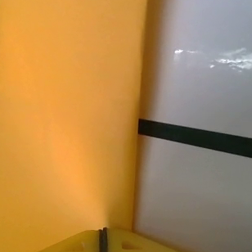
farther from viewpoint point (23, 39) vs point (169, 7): point (23, 39)
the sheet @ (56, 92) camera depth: 10.0 cm
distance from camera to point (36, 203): 11.7 cm
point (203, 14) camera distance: 6.7 cm
